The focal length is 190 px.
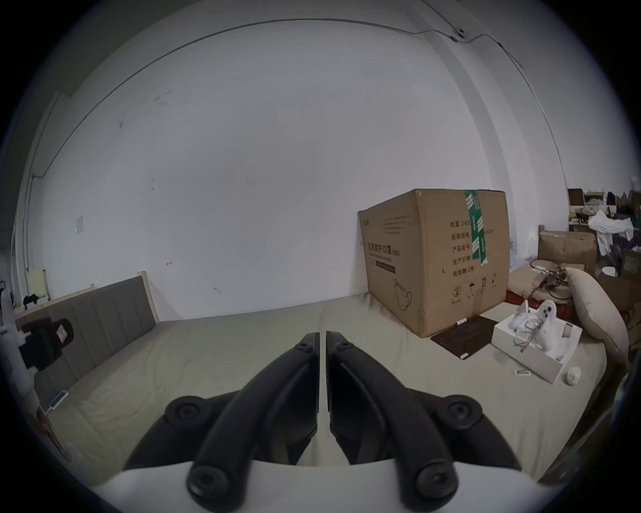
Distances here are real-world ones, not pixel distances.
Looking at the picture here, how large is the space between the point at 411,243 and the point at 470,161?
54.92 inches

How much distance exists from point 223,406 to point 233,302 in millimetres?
1166

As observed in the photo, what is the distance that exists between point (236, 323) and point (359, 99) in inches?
65.35

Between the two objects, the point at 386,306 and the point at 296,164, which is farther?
the point at 296,164

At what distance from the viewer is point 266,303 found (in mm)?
1098

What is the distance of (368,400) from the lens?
5.5 cm

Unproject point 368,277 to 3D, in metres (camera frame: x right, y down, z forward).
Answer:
(0.292, 0.124, 1.118)

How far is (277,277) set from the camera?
109.3 cm

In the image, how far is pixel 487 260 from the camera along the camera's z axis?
0.55 meters

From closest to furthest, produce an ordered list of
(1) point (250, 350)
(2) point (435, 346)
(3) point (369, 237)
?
(2) point (435, 346), (1) point (250, 350), (3) point (369, 237)

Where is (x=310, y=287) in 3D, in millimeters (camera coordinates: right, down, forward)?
(-61, 183, 1121)

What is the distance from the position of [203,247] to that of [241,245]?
0.25m

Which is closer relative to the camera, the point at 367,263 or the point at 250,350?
the point at 250,350

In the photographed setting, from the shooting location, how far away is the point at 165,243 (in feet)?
3.23

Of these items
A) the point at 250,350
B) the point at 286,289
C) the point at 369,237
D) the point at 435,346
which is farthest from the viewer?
the point at 286,289

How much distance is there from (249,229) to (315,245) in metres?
0.40

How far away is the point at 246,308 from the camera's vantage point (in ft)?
3.56

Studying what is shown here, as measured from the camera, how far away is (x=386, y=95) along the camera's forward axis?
103.9 cm

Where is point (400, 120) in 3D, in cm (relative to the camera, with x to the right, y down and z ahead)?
(58.2, -99.5, 107.2)

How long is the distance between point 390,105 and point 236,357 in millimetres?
1783

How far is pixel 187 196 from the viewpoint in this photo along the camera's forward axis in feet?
3.20

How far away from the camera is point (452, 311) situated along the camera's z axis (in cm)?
55.4

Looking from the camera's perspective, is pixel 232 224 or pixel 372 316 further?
pixel 232 224
